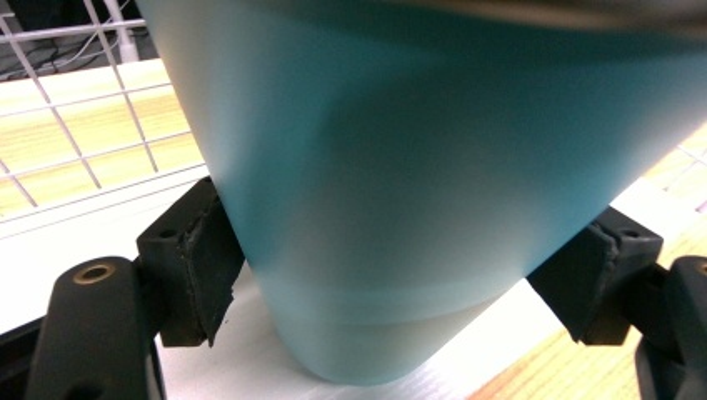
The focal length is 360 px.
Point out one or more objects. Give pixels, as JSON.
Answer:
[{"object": "teal cup", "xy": [401, 190]}]

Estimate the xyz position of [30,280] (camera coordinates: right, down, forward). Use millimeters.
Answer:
(-124, 31, 138)

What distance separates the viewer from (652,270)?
0.074 metres

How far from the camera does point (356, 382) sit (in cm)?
11.8

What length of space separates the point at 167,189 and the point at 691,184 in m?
0.345

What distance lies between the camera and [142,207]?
16.4cm

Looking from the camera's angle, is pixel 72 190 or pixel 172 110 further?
pixel 172 110

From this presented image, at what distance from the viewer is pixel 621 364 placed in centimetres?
14.5

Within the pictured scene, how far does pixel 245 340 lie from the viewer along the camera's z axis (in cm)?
12.9

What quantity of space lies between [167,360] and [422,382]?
8.7cm

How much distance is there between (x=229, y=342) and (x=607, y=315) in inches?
4.49

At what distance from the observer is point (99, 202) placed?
16.5cm

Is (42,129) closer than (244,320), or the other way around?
(244,320)

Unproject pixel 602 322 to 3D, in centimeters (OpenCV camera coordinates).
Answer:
(5.4, 2.7, 7.8)

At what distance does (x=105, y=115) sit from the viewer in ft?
0.813

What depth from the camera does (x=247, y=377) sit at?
0.396ft

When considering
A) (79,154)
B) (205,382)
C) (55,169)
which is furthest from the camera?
(55,169)

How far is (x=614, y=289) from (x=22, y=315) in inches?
7.18
